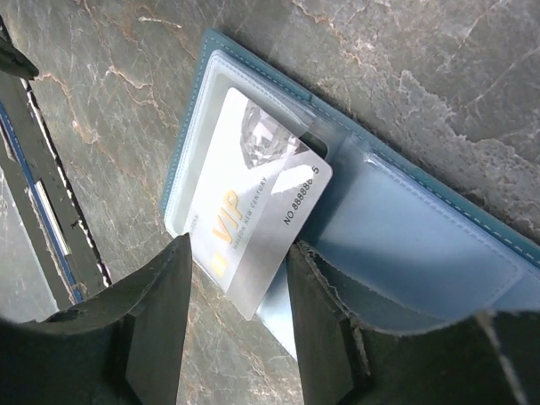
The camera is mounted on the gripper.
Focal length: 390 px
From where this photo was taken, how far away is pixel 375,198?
13cm
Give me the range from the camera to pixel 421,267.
13cm
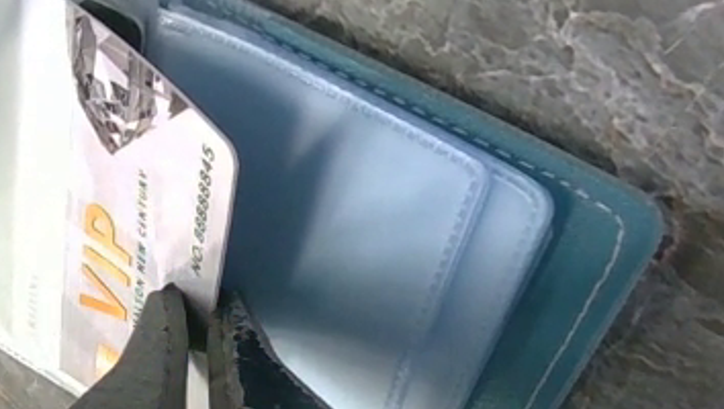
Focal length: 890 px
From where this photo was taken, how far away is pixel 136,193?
14cm
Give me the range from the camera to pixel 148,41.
14cm
